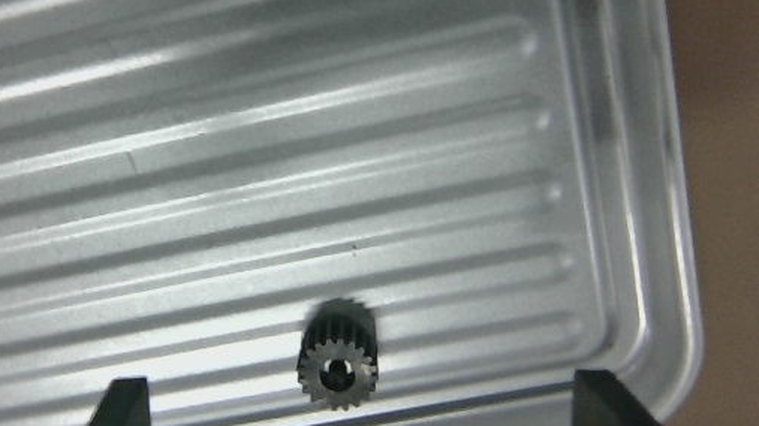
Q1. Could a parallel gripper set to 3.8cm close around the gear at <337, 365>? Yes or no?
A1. Yes

